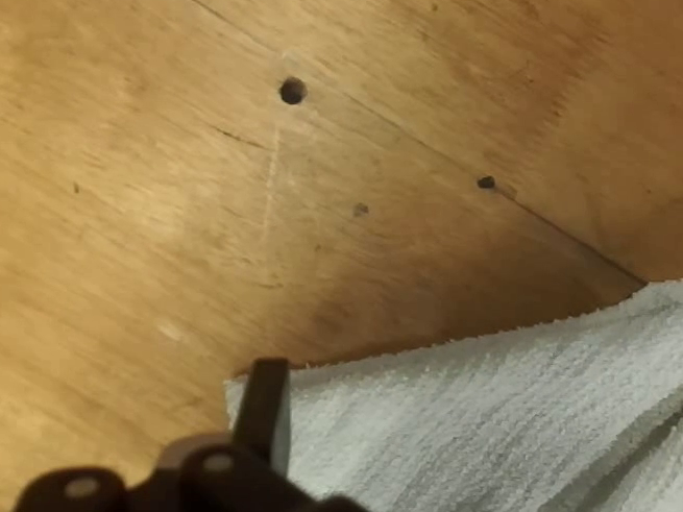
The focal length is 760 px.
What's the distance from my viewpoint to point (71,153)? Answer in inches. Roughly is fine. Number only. 11
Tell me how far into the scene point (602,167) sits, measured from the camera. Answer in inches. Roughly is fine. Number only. 11
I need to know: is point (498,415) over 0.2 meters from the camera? Yes.
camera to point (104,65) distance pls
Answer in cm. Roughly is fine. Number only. 27
